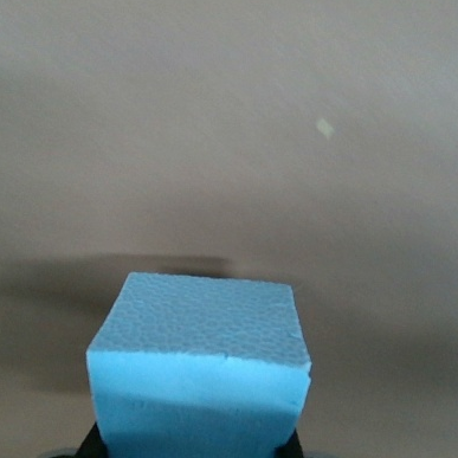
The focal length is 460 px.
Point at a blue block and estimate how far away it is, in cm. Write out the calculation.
Position in the image: (200, 362)
Opposite edges: (94, 399), (300, 410)
Span in pixels = sqrt((300 - 94)**2 + (410 - 399)**2) = 206 px
Real span ~ 5.2 cm
Distance = focal length * real span / span in pixels = 460 * 5.2 / 206 = 11.6 cm
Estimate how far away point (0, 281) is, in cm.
18.2
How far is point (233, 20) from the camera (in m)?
0.168
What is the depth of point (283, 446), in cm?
12.9
